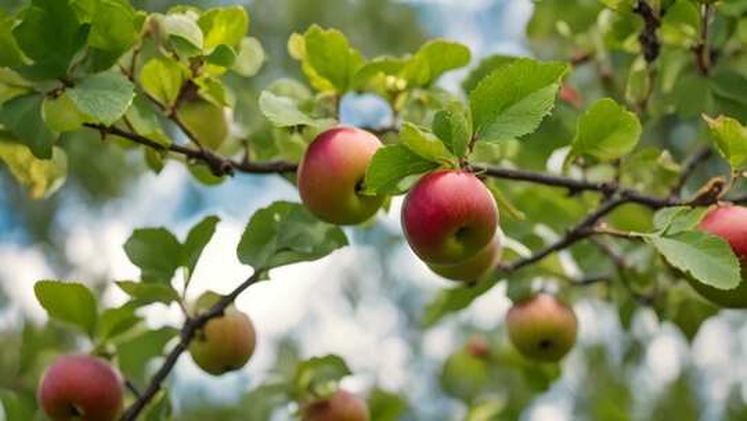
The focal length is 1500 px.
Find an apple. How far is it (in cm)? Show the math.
Location: (339, 176)
Edge pixels: (336, 223), (342, 126)
Size in pixels = sqrt((342 - 336)^2 + (223 - 126)^2) = 97 px
Real size ≈ 6.0 cm
Distance from the camera = focal length * real size / size in pixels = 1500 * 6.0 / 97 = 92.8 cm
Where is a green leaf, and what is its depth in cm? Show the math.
Location: (287, 237)
Edge pixels: (240, 243), (343, 233)
Size in pixels = sqrt((343 - 240)^2 + (243 - 233)^2) = 103 px
Real size ≈ 7.1 cm
Distance from the camera = focal length * real size / size in pixels = 1500 * 7.1 / 103 = 103.4 cm
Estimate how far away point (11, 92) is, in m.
0.979
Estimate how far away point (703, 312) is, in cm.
116.5
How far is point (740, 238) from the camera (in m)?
0.914
